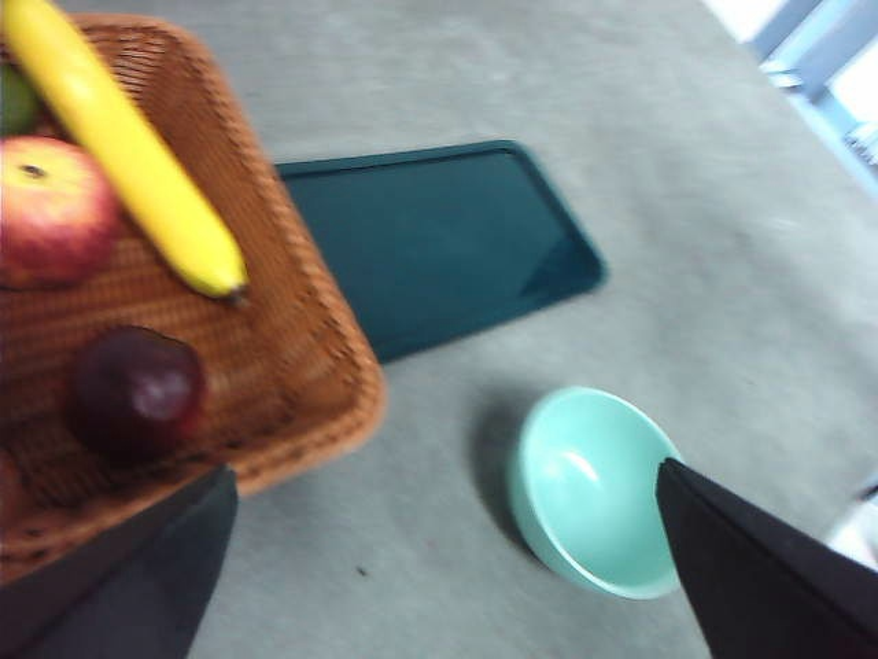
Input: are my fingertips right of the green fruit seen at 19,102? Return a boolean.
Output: True
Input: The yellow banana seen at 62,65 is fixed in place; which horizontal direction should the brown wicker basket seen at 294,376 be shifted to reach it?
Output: Left
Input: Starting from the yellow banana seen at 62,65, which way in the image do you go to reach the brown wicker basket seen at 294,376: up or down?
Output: Down
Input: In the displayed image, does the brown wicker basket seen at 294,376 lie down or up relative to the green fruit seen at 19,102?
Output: Down
